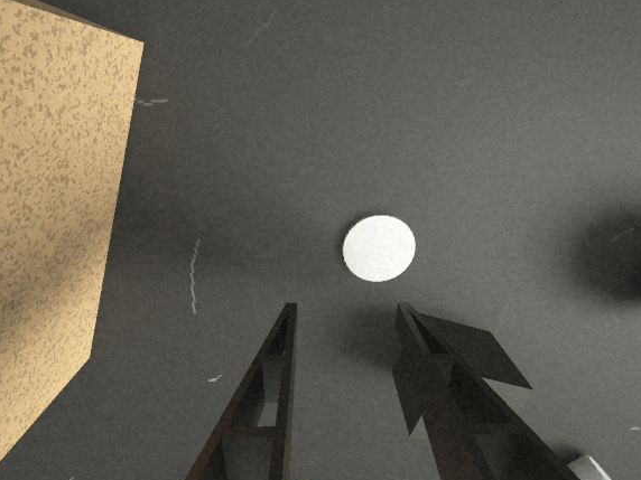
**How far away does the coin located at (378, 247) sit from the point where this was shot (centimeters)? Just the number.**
11.3

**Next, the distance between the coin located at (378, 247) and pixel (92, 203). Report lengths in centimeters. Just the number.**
8.2

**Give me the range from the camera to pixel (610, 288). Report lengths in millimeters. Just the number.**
122

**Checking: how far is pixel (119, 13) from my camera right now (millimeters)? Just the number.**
89

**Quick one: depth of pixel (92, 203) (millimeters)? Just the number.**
93

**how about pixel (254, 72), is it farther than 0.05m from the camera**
yes

